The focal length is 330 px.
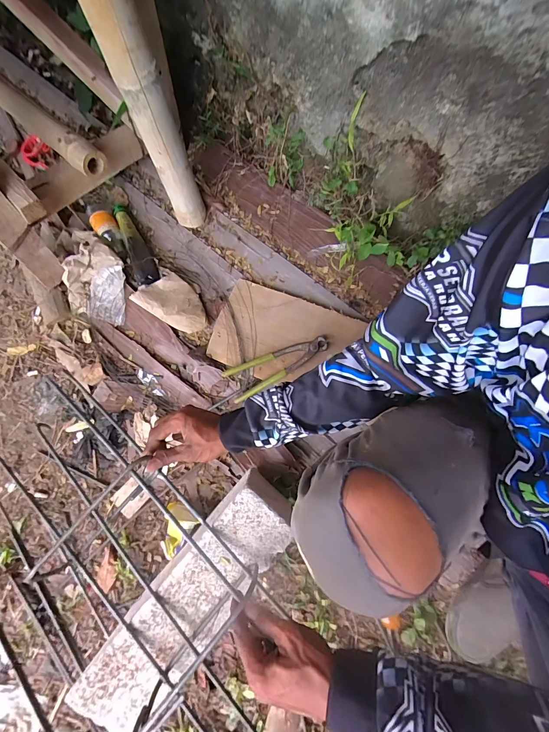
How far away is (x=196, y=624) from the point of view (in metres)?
0.439

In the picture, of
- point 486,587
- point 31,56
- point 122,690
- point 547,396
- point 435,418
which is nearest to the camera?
point 547,396

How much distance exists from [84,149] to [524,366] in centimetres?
72.9

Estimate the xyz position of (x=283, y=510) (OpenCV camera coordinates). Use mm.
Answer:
(18, 277, 634)

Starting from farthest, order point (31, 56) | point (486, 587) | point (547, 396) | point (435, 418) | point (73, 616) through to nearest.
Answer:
1. point (31, 56)
2. point (73, 616)
3. point (486, 587)
4. point (435, 418)
5. point (547, 396)

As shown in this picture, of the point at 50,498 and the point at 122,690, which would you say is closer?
the point at 122,690

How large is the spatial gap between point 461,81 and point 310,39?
231 mm

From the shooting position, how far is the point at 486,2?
34.2cm

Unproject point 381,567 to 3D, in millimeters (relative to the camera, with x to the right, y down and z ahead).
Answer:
(71, 133, 219)

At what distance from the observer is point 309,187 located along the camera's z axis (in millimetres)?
710

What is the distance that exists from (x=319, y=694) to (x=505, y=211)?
423mm

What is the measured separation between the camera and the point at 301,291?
27.31 inches

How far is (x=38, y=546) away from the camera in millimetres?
646

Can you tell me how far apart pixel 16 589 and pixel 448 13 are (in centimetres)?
108.6

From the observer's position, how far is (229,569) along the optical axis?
17.78 inches

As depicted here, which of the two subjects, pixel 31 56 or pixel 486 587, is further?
pixel 31 56

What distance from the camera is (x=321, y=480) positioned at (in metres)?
0.275

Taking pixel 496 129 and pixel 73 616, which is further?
pixel 73 616

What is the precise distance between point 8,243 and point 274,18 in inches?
22.74

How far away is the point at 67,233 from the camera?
708mm

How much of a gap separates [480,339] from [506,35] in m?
0.345

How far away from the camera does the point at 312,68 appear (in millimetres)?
528

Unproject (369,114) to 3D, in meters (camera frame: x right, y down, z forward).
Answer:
(0.156, -0.413, 0.542)
